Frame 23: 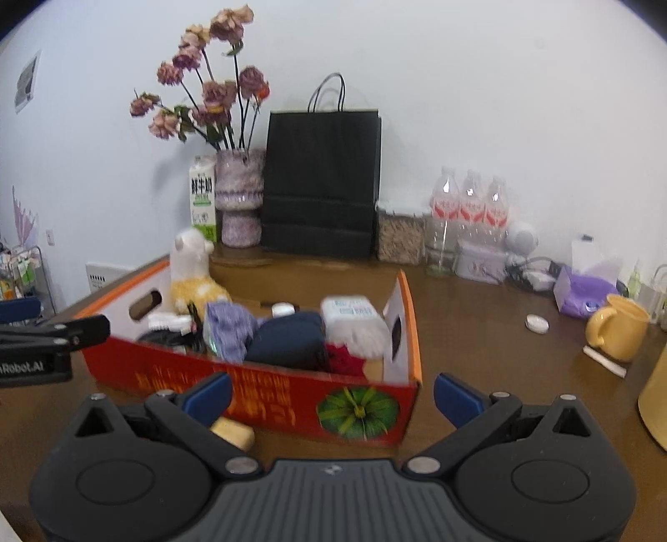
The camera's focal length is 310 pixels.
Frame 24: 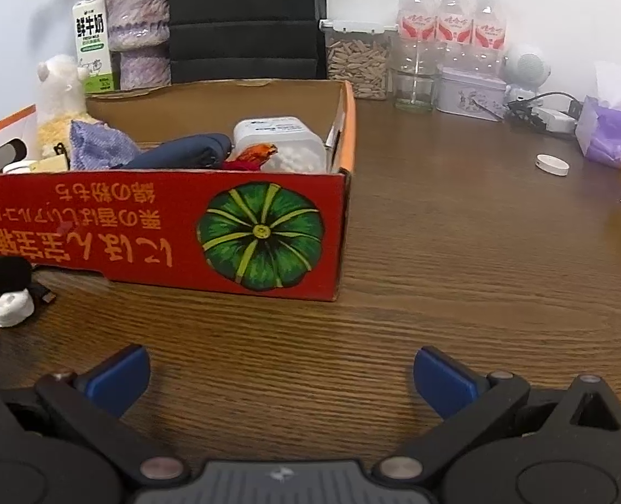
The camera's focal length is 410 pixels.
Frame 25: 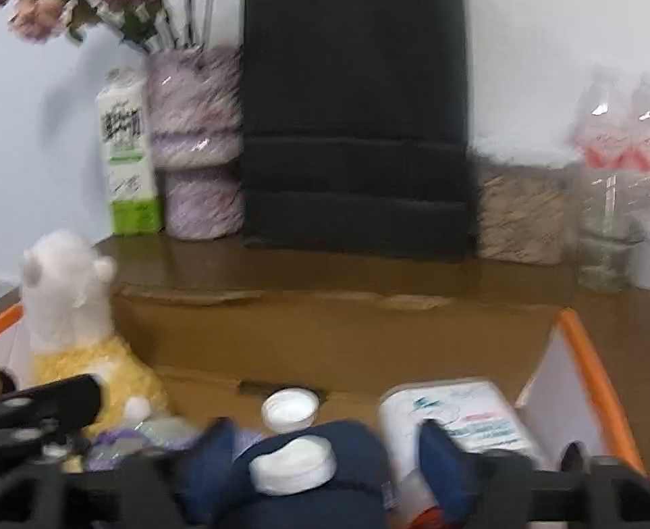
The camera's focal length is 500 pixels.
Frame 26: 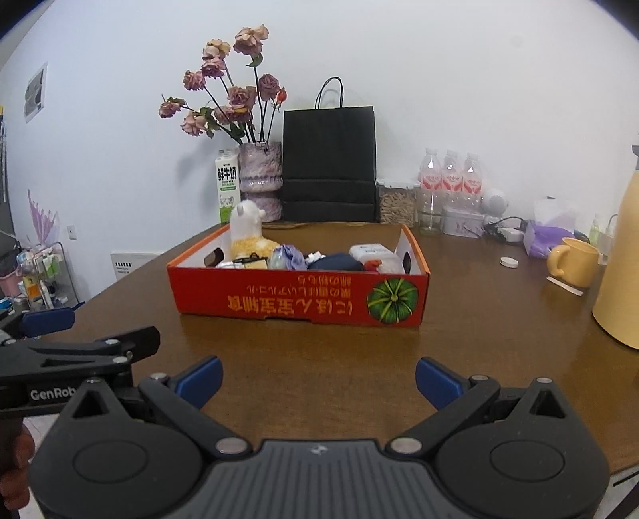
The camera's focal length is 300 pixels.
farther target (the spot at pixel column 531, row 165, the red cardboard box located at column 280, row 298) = The spot at pixel column 531, row 165.
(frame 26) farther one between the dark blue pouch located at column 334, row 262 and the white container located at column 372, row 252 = The white container.
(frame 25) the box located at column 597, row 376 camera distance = 19.0 cm.
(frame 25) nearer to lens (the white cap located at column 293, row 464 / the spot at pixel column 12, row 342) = The white cap located at column 293, row 464.
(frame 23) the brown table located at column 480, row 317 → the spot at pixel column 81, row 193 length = 147.2 cm.
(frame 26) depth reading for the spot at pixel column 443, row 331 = 33.7 cm.
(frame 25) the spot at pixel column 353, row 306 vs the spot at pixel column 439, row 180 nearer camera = The spot at pixel column 353, row 306.
